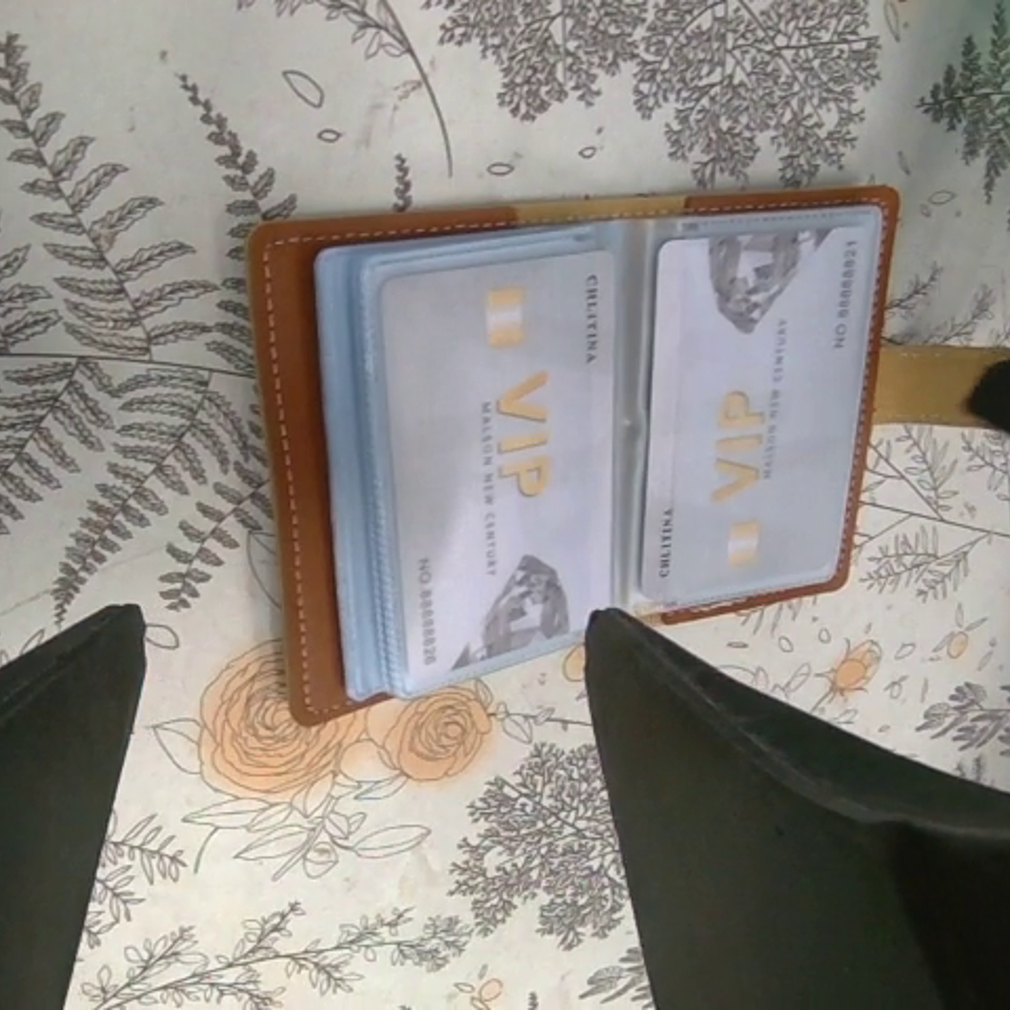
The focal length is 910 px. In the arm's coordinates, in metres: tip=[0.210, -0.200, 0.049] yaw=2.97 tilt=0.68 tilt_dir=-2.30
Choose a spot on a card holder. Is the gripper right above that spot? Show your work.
Card holder: at (625, 226)
Going straight down, the gripper lands at: (296, 558)
Offset right in the image ≈ 0.071 m
Offset up in the image ≈ 0.063 m
Image right, in the arm's axes = (cos(yaw), sin(yaw)) = (cos(2.97), sin(2.97)) = (-0.985, 0.171)
Image up, in the arm's axes = (-sin(yaw), cos(yaw)) = (-0.171, -0.985)
Move = offset right × image right + offset up × image up = 0.071 × (-0.985, 0.171) + 0.063 × (-0.171, -0.985) = (-0.081, -0.050) m
Target = tip + move = (0.210, -0.200) + (-0.081, -0.050) = (0.129, -0.250) m
Distance to move = √((-0.081)² + (-0.050)²) = 0.095 m
Lined up (within 0.02 m)? 0.095 ≥ 0.02, so no
